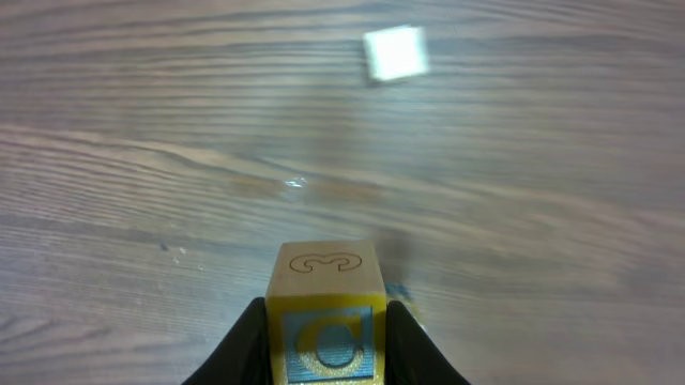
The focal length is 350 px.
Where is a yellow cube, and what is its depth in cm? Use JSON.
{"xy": [326, 288], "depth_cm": 8.4}
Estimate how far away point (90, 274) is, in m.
0.285
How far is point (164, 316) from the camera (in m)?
0.292
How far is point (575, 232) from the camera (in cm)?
27.2
